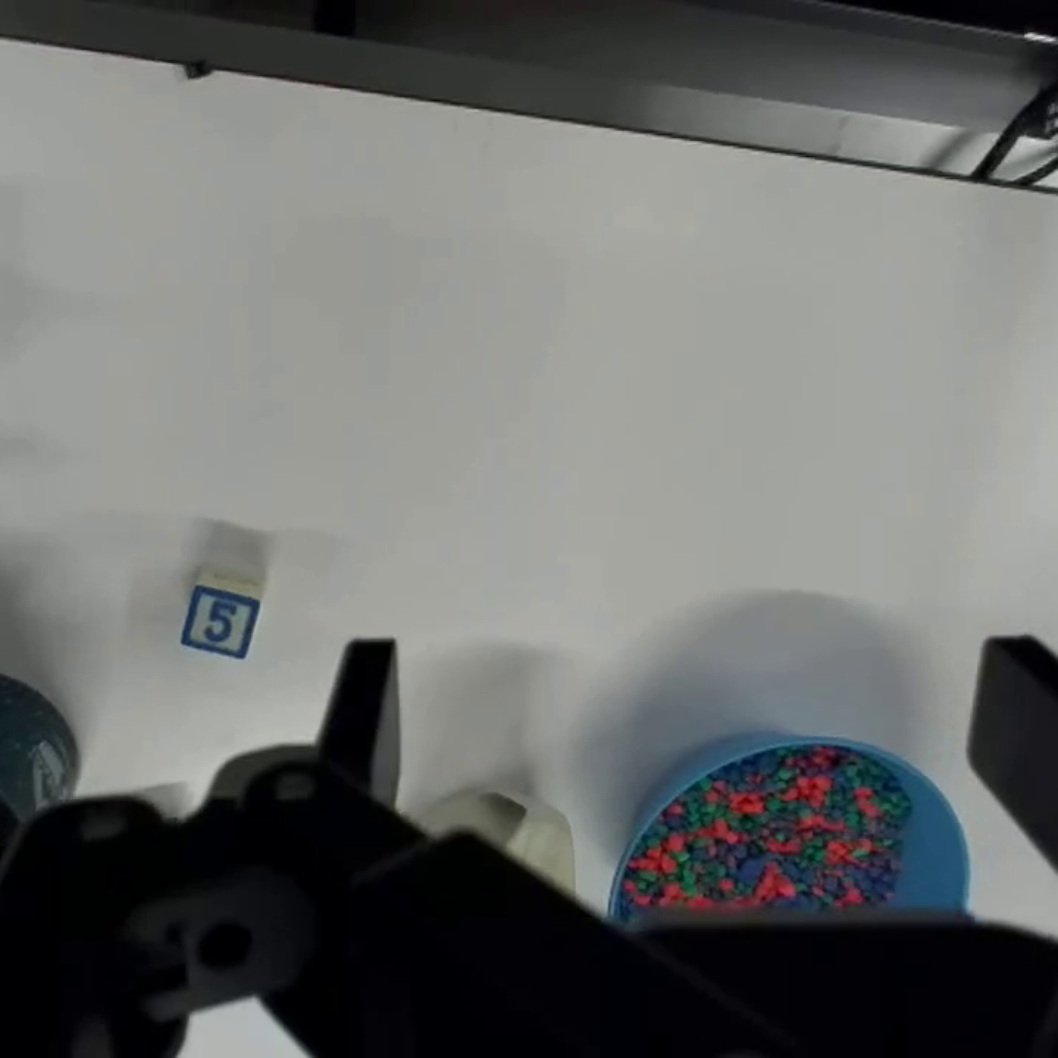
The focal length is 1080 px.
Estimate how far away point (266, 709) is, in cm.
51.9
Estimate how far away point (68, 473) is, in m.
0.479
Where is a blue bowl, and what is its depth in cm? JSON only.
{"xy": [933, 853], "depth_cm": 52.2}
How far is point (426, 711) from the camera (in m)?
0.529
